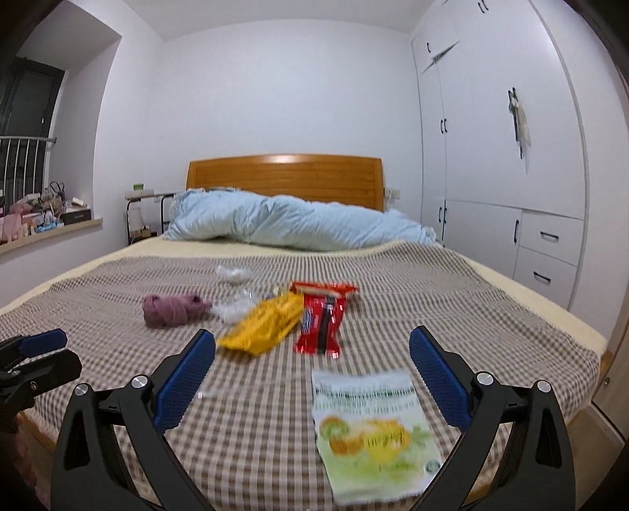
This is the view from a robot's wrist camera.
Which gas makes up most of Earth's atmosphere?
Nitrogen

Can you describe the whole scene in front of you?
I'm looking at a bedroom with white walls, built-in white cupboards on the right and a window with a cluttered sill on the left. A large bed fills the middle, and several packets and a bunched-up purplish cloth lie on it. Dark gripper jaws with blue pads reach in from the bottom of the view.

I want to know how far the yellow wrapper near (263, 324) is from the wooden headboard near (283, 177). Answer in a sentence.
It comes to 179.8 cm.

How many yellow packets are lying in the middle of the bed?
There is one yellow packet in the middle of the bed.

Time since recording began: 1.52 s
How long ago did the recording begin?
The recording began 1.52 s ago.

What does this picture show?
It shows a bed in a white-walled room with assorted packets scattered on it, seen from between gripper jaws.

